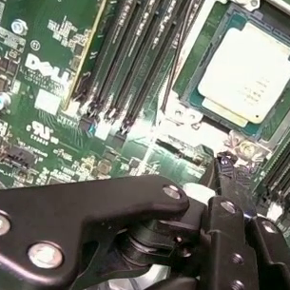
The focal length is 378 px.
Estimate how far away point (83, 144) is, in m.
0.235
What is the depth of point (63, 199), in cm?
8.8
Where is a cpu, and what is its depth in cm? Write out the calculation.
Location: (246, 72)
Edges: (227, 109), (270, 36)
Size in pixels = √((270 - 227)² + (109 - 36)²) = 85 px
Real size ≈ 4.4 cm
Depth = focal length × real size / size in pixels = 378 × 4.4 / 85 = 19.6 cm
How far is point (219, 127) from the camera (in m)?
0.221
